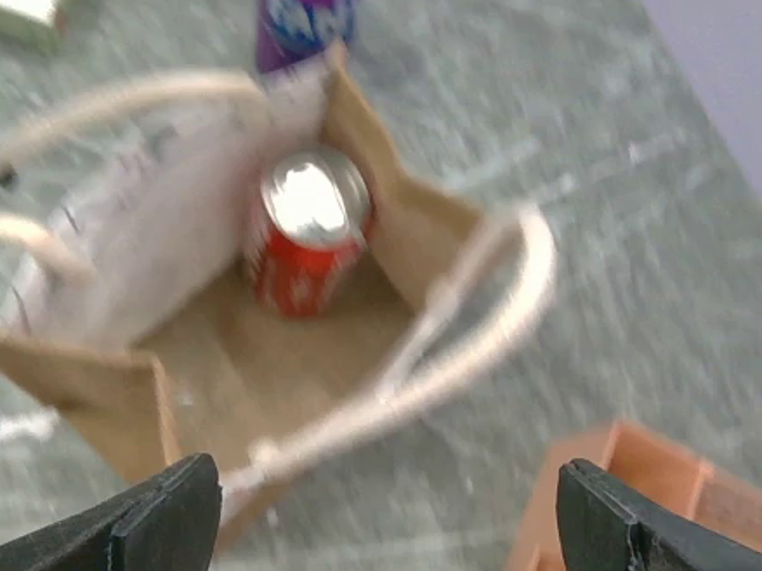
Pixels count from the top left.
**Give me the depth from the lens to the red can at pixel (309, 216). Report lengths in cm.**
34.6cm

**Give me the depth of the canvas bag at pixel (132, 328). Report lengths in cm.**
38.7cm

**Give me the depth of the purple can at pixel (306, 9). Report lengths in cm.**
39.8cm

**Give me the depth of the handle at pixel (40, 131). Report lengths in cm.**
25.4cm

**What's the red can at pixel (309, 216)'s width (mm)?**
59mm

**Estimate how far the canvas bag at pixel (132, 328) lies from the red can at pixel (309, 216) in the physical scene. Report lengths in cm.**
12.6cm

